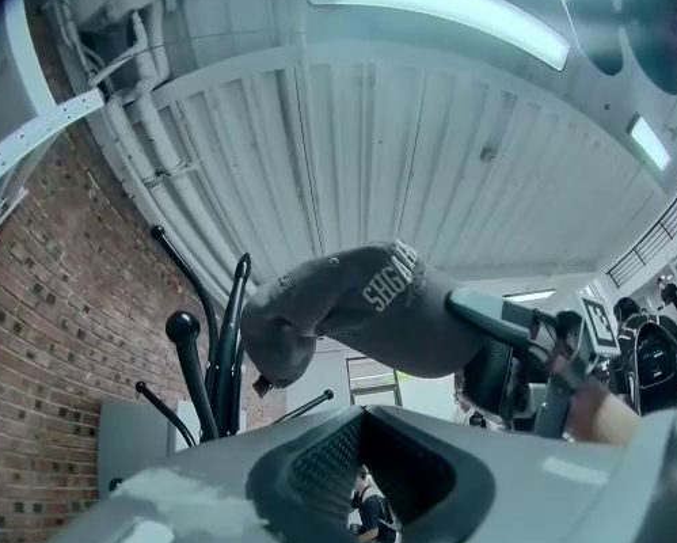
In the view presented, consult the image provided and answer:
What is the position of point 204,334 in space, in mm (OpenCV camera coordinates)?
(-1139, 499, 1521)

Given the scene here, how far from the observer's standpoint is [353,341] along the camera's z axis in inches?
7.43

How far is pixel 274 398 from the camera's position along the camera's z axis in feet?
8.41

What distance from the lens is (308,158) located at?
4.225 feet

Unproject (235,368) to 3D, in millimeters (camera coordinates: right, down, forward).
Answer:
(-150, 134, 258)

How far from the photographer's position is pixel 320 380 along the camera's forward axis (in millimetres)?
3249

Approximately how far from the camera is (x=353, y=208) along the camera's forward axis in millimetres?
1624

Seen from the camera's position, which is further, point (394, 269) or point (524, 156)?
point (524, 156)

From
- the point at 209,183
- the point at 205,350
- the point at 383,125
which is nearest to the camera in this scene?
the point at 383,125

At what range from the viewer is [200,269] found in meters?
1.41

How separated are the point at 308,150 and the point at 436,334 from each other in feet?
4.59

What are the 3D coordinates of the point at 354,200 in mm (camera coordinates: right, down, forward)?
(121, -554, 1567)

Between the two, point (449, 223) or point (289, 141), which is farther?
point (449, 223)

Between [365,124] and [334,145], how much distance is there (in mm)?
234

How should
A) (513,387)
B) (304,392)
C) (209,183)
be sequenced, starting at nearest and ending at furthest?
(513,387) → (209,183) → (304,392)

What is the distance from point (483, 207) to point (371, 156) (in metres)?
1.14

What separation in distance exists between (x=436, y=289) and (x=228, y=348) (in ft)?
0.94

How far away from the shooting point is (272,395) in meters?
2.51

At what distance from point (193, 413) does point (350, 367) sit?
11.146 ft

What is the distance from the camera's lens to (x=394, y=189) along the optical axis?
1.51 metres

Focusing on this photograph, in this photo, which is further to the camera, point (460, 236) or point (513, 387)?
point (460, 236)

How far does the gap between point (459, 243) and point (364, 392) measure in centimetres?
301.4

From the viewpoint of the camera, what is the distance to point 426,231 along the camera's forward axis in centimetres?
183.6
